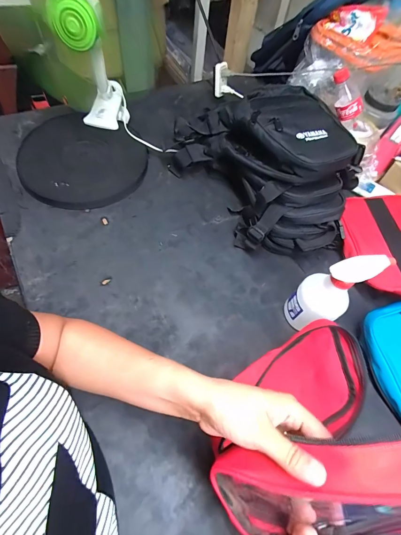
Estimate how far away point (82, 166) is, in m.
0.63
